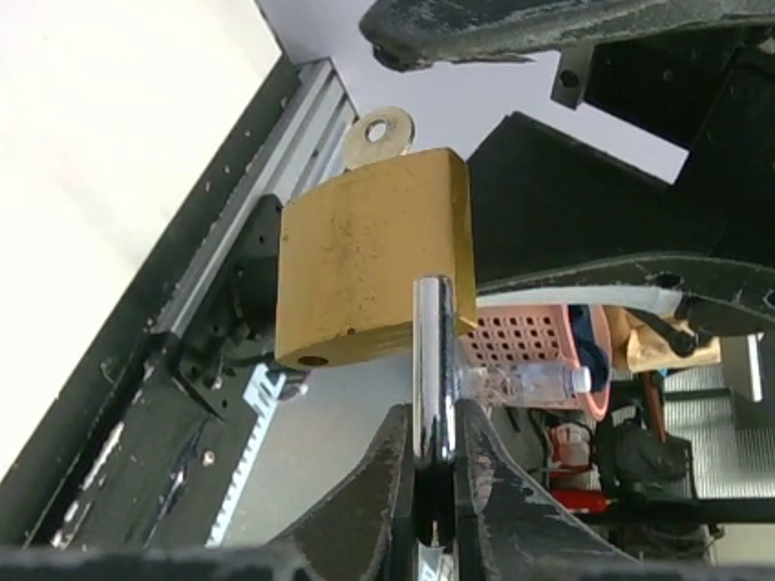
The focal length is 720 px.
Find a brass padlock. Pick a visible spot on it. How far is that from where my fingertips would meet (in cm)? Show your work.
Where the fingertips would meet: pixel (435, 401), depth: about 14.9 cm
Brass padlock: pixel (373, 253), depth: about 14.6 cm
Forward = object depth - fingertip depth = 14.6 - 14.9 = -0.3 cm
Right of the fingertips: about -1.2 cm
Down from the fingertips: about -3.1 cm
Distance = sqrt(forward^2 + right^2 + down^2) = sqrt((-0.3)^2 + (-1.2)^2 + (-3.1)^2) = 3.3 cm
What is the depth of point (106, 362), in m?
0.45
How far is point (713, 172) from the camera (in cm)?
19.1
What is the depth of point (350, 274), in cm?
14.7
